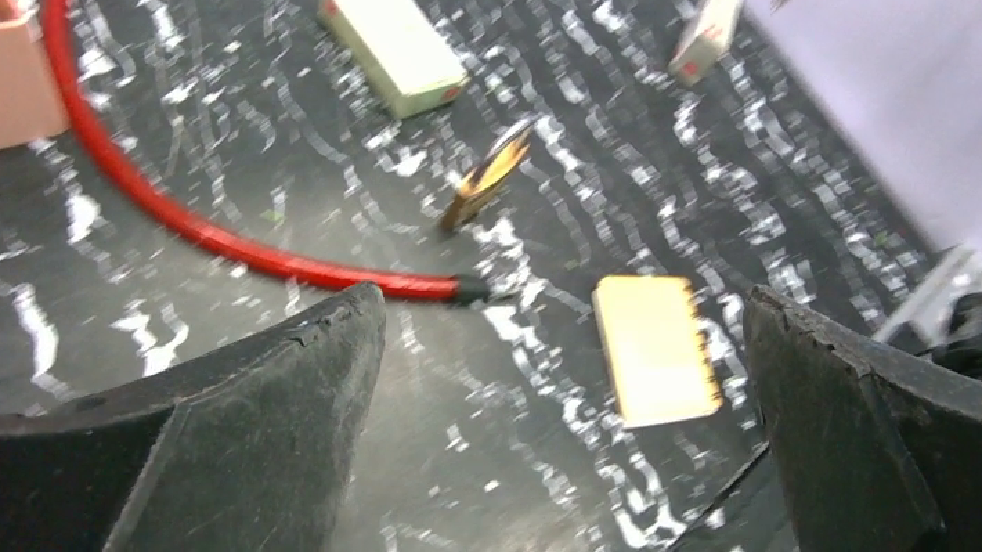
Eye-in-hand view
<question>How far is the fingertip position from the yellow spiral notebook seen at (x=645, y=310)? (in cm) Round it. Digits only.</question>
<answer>31</answer>
